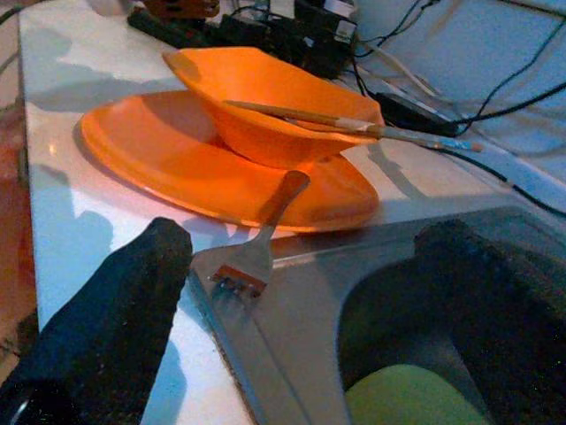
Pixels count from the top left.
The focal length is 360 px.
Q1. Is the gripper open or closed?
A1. Open, fingers apart

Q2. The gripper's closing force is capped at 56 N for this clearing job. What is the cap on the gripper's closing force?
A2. The closing force is capped at 56 N.

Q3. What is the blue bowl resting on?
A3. The bowl is orange, not blue; it's on a plate.

Q4. what is distance of the surface at x=534, y=274 to the camera
A4. ~7.0 centimetres.

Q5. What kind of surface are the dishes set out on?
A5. They are on a white tabletop or counter.

Q6. How far are the orange bowl at x=256, y=98 and the fork at x=256, y=239 from each other?
A6. ~19.6 centimetres.

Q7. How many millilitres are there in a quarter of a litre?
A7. A quarter of a litre is 250 millilitres.

Q8. Quick one: the fork at x=256, y=239 nearer the lens than the orange bowl at x=256, y=98? True or false?
A8. True.

